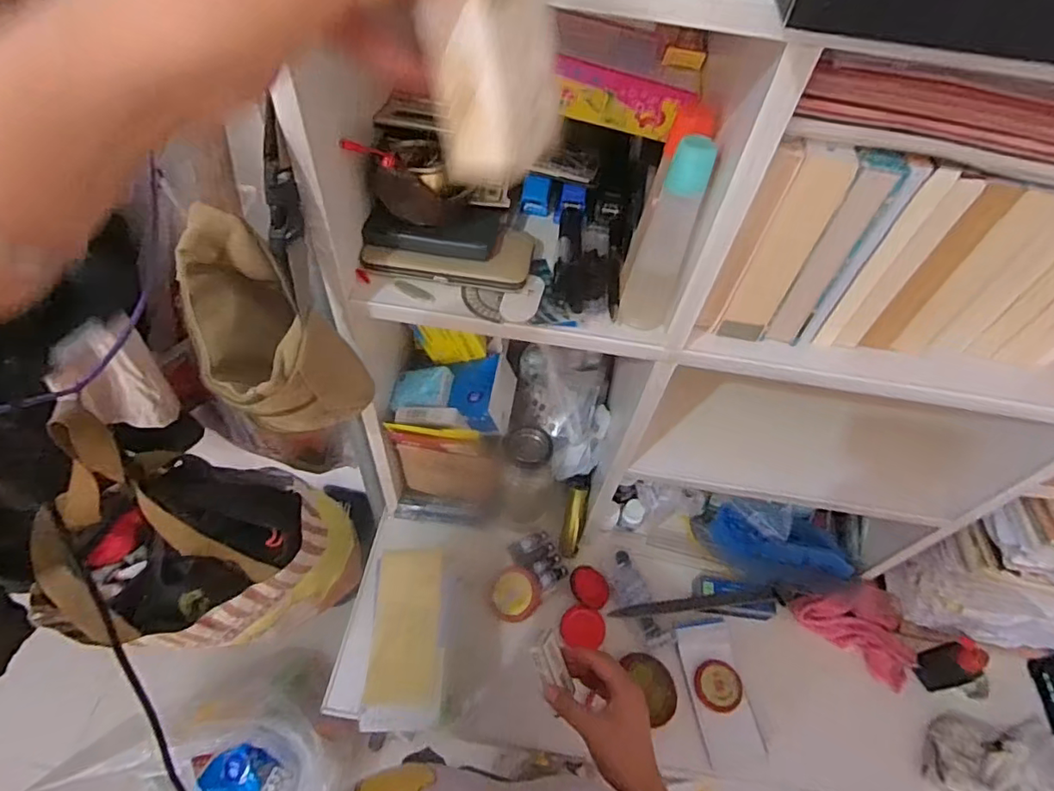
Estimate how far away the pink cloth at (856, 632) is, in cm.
80.8
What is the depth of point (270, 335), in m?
0.46
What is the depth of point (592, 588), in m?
0.80
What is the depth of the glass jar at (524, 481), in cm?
81.0
